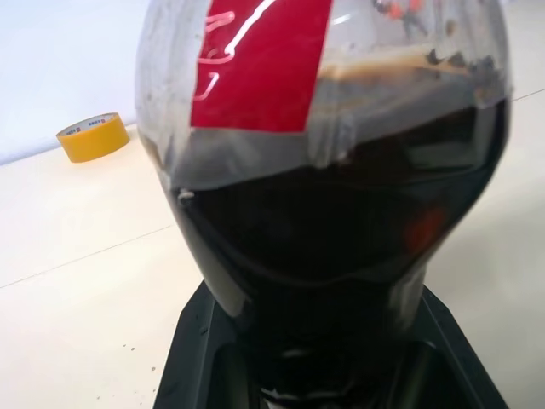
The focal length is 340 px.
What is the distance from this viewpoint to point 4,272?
251 mm

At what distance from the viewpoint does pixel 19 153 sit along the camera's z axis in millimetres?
536

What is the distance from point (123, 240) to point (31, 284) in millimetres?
67

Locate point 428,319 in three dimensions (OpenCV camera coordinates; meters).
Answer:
(0.033, 0.024, 0.070)

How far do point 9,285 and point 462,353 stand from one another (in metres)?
0.29

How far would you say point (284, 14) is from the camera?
3.04 inches

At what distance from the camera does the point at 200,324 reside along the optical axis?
0.07 m

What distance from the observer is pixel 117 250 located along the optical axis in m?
0.24

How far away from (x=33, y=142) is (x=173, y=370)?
24.38 inches

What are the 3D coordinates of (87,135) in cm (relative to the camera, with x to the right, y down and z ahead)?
(-24.0, -9.3, 42.7)

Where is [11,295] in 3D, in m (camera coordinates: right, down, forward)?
(-0.179, 0.060, 0.224)

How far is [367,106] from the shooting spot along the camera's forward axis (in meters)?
0.06

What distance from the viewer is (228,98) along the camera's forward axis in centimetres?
6.9

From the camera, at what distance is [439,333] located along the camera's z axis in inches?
2.63

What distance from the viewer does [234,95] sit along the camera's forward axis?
0.07m
